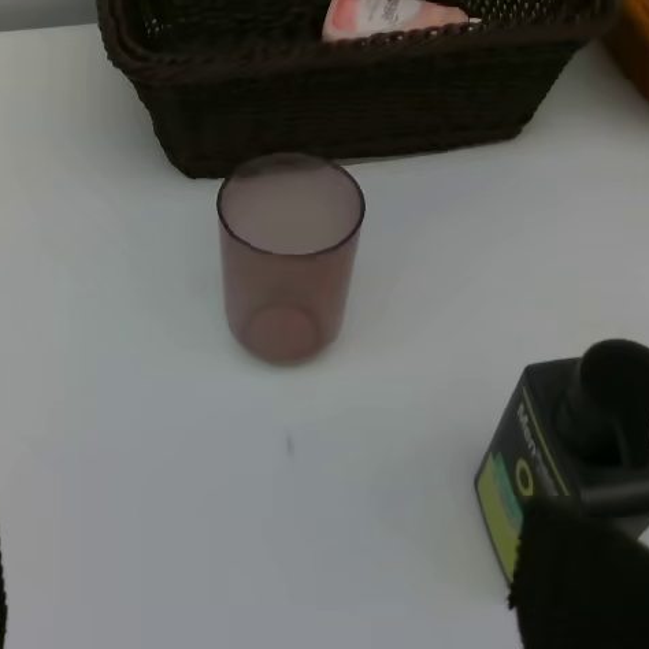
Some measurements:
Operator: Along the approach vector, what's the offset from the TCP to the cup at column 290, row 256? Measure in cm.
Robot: 23 cm
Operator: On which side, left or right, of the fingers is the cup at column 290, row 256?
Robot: Right
